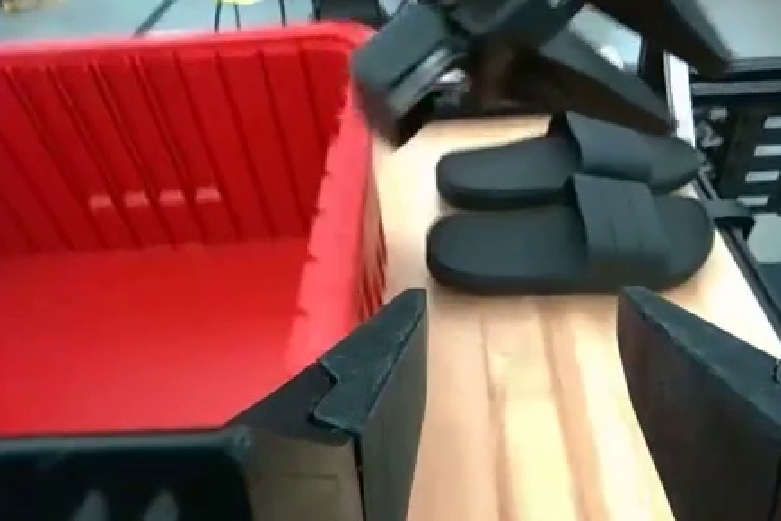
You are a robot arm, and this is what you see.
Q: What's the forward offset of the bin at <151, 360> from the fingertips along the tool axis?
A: About 28.5 cm, forward only.
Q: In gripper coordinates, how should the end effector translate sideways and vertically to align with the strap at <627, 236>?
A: In the gripper frame, pointing the fingers straight at the strap at <627, 236> calls for a shift of 11.7 cm right and 13.1 cm down.
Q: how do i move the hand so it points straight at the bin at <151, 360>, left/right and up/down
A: 26.0 cm left and 21.2 cm down to line up with the bin at <151, 360>.
